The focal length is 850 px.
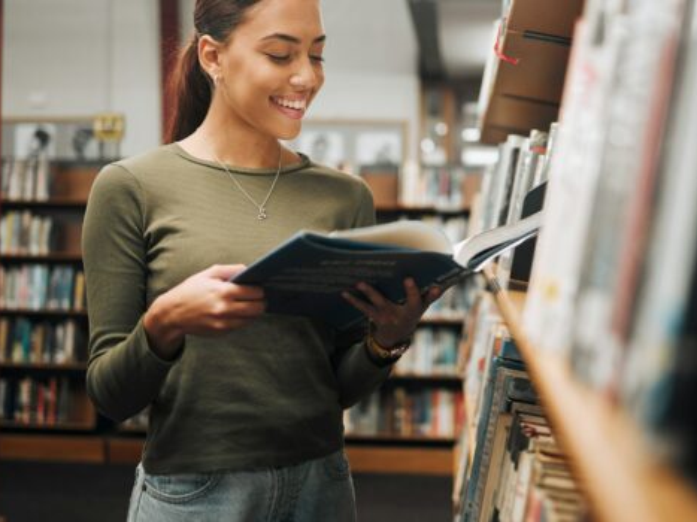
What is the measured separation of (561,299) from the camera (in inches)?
20.1

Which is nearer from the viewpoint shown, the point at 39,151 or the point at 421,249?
the point at 421,249

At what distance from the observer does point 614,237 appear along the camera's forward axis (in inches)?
16.8

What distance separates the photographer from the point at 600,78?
19.9 inches

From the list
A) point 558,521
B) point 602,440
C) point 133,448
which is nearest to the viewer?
point 602,440

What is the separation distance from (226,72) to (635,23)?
0.95 meters

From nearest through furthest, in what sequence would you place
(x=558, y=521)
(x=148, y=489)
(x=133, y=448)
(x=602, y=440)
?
(x=602, y=440) < (x=558, y=521) < (x=148, y=489) < (x=133, y=448)

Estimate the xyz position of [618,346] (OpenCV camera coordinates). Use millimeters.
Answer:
(126, 40, 388)

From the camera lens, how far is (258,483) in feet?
4.11

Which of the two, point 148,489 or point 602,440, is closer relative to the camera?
point 602,440

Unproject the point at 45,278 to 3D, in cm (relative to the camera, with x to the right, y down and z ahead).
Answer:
(-182, 10, 523)

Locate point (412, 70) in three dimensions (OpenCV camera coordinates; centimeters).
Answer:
(57, -169, 747)

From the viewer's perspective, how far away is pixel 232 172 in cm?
133

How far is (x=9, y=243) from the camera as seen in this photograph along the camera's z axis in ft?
17.3

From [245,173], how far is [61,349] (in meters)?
4.25

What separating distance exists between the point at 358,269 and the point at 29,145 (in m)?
6.84

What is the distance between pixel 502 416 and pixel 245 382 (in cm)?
46

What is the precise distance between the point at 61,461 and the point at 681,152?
5305 millimetres

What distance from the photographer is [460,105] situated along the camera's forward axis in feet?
26.7

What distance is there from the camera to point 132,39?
7210 mm

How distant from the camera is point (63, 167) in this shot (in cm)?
534

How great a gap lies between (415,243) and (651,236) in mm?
586

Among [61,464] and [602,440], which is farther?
[61,464]
